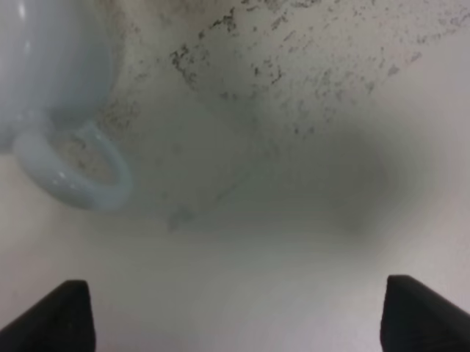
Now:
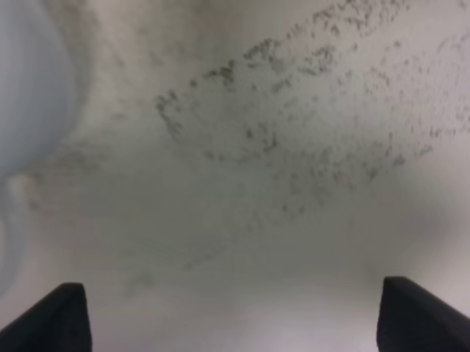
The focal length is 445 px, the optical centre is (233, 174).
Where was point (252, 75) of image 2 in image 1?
[252, 18]
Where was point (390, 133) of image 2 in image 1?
[381, 47]
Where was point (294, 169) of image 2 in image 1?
[301, 95]
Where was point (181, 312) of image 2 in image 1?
[221, 235]
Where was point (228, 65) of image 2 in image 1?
[229, 13]
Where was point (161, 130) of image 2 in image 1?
[180, 81]
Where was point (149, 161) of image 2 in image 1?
[174, 110]
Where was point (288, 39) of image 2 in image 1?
out of view
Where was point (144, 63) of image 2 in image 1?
[156, 25]
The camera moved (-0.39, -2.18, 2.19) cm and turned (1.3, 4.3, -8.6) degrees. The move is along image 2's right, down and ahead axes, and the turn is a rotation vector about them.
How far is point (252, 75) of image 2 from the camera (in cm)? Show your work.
Match in image 1: (252, 18)
Lens distortion: small
Corrected for the turn = (252, 18) rotated by (-1.3, -4.3, 8.6) degrees = (241, 32)
Parallax in y = 32 - 75 = -43 px
Pixels from centre = 32 - 174 = -142 px
Depth = (focal length * move down - pixels from centre * move ahead) / parallax = (445 * (-2.18) - (-142) * 2.19) / (-43) = (-970.1 - (-310.98)) / (-43) = -659.12 / (-43) = 15.3 cm
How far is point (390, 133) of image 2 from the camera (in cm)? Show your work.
Match in image 1: (381, 47)
Lens distortion: small
Corrected for the turn = (381, 47) rotated by (-1.3, -4.3, 8.6) degrees = (360, 81)
Parallax in y = 81 - 133 = -52 px
Pixels from centre = 81 - 174 = -93 px
Depth = (focal length * move down - pixels from centre * move ahead) / parallax = (445 * (-2.18) - (-93) * 2.19) / (-52) = (-970.1 - (-203.67)) / (-52) = -766.43 / (-52) = 14.7 cm
